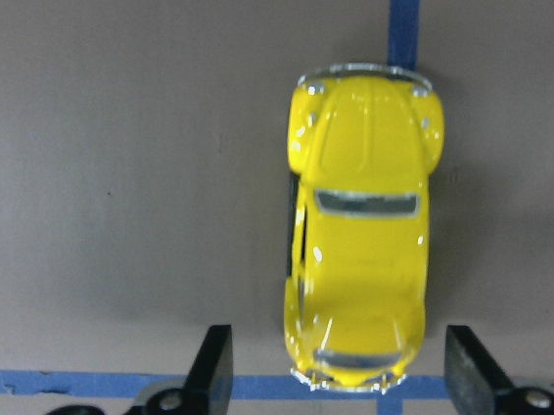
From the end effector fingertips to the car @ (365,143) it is 3 in.
